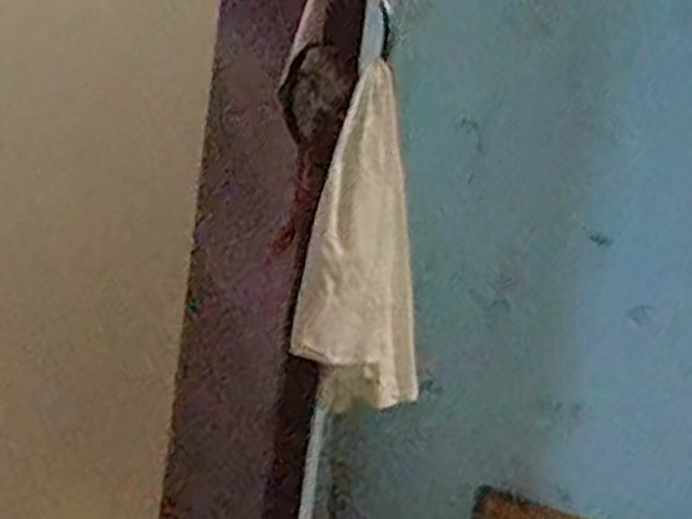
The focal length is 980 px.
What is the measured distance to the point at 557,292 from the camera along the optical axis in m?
1.332

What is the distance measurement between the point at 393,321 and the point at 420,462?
0.634m

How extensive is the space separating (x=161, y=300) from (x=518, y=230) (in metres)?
0.816

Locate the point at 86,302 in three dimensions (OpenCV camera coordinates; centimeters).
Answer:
(-16.0, 2.7, 60.6)

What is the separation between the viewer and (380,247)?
0.900 metres

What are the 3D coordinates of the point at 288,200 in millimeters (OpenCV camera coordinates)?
(-53, -55, 912)

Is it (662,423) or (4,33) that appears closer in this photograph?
(4,33)

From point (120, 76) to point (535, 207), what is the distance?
0.795 m

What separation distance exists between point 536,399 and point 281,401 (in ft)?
1.932

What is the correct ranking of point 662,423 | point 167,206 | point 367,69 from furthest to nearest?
point 662,423, point 367,69, point 167,206

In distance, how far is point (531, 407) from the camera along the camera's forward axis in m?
1.413

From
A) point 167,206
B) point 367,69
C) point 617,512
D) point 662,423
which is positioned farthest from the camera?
point 617,512

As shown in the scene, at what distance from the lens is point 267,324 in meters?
0.908

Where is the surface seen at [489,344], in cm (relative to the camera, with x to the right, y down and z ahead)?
(21.2, 12.6, 144.2)

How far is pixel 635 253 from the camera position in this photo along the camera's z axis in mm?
1176

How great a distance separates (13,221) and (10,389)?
0.343 ft

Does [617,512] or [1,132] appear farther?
[617,512]

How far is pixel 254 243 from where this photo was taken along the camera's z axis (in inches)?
36.21

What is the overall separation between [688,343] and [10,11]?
0.876 meters

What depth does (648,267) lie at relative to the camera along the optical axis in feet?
3.862

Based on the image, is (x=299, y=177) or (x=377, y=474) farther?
(x=377, y=474)

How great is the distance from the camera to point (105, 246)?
0.606 m

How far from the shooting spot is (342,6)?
0.889 meters
